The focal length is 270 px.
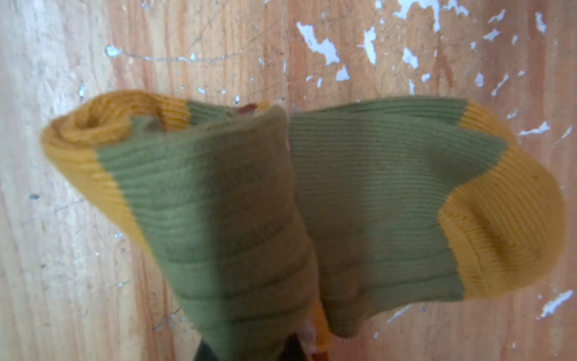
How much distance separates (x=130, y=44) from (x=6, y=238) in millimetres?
73

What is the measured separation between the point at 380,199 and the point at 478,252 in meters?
0.049

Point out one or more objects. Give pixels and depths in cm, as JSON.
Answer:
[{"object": "half-rolled olive sock", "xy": [372, 201], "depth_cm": 12.0}]

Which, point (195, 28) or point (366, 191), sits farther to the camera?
point (366, 191)

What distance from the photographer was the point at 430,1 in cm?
13.0

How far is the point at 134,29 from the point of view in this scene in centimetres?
8.3

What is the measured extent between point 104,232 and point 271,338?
0.217ft

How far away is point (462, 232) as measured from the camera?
0.130 m

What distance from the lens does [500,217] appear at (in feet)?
0.400

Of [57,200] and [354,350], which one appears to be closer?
[57,200]

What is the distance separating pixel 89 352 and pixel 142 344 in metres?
0.018

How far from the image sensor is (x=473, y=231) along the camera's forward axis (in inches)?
5.09

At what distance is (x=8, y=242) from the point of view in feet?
0.251

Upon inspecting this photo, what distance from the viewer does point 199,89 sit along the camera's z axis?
0.094 metres

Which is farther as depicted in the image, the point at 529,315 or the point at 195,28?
the point at 529,315

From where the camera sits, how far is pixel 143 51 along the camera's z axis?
0.085 metres

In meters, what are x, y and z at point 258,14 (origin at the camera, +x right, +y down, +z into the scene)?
(-0.012, -0.060, 0.099)

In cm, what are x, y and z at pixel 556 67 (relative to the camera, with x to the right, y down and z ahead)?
(14.6, -5.9, 16.9)
